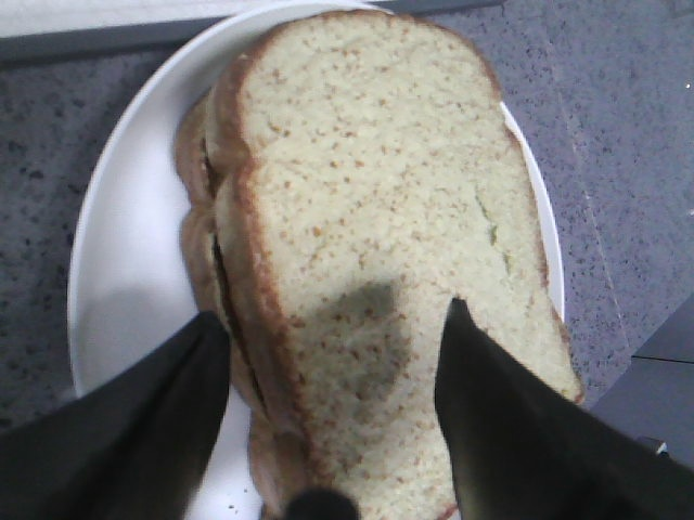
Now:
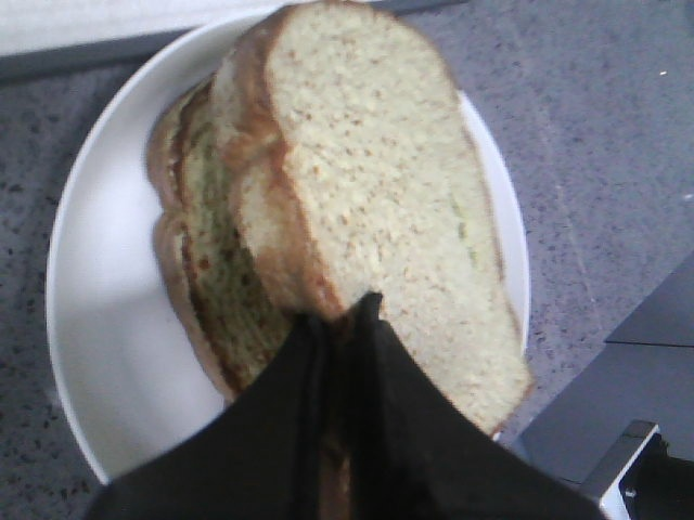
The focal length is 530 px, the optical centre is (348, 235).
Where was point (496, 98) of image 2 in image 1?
[526, 103]
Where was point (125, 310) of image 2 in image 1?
[147, 310]
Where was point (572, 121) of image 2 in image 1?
[600, 131]
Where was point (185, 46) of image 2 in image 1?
[222, 30]
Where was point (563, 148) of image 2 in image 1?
[592, 158]
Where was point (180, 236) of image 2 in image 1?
[211, 234]
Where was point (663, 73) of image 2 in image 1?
[688, 86]
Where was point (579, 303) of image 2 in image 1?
[607, 319]
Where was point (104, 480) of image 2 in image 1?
hidden
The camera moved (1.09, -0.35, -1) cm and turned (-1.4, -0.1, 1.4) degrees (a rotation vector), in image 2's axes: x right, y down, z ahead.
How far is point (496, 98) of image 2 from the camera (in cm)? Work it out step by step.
Match in image 1: (526, 103)
Lens distortion: small
Without the rotation = (526, 103) rotated by (1.4, 0.1, -1.4) degrees = (525, 85)
Shift in x = 525 − 496 = 29 px
Pixels from centre = 525 − 348 = 177 px
Depth = (focal length × move right − pixels from centre × move ahead) / shift = (530 × 1.09 − 177 × (-1)) / 29 = (577.7 − (-177)) / 29 = 754.7 / 29 = 26.0 cm
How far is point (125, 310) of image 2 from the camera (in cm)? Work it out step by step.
Match in image 1: (147, 310)
Lens distortion: small
Without the rotation = (147, 310) rotated by (1.4, 0.1, -1.4) degrees = (150, 302)
Shift in x = 150 − 125 = 25 px
Pixels from centre = 150 − 348 = -198 px
Depth = (focal length × move right − pixels from centre × move ahead) / shift = (530 × 1.09 − (-198) × (-1)) / 25 = (577.7 − 198) / 25 = 379.7 / 25 = 15.2 cm
